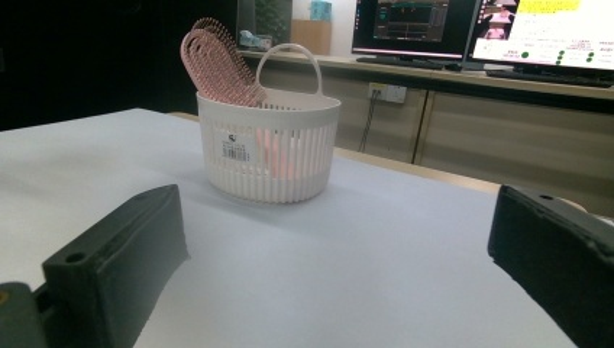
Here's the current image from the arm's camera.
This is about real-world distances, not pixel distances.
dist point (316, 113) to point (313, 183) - 7.8 cm
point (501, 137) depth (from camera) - 133.7 cm
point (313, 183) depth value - 33.8 cm
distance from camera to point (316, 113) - 30.0 cm
